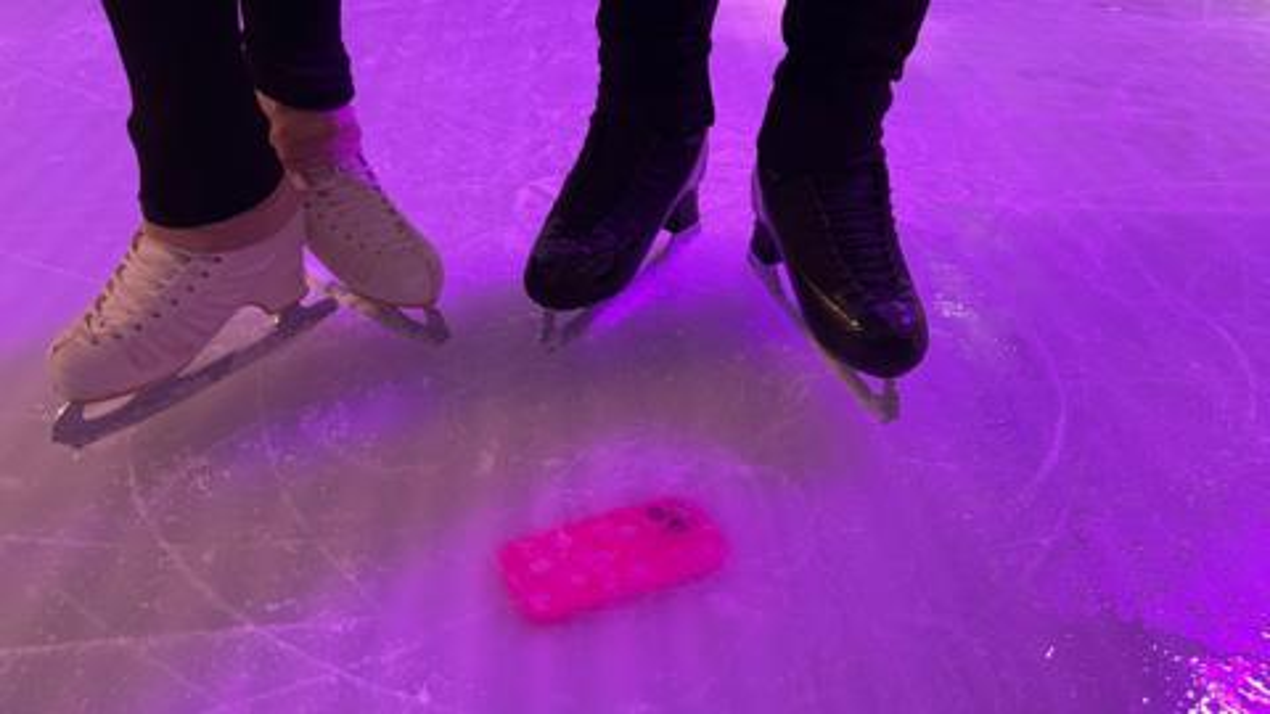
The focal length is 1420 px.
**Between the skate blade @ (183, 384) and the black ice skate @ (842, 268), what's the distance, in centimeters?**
52.1cm

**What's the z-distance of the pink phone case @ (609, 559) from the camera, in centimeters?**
98.4cm or so.

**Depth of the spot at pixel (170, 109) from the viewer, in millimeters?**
964mm or so.

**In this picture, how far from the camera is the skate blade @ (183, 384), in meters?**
Roughly 1.101m.

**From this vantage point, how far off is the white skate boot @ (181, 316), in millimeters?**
It's roughly 1057mm from the lens.

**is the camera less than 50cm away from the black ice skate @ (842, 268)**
No.

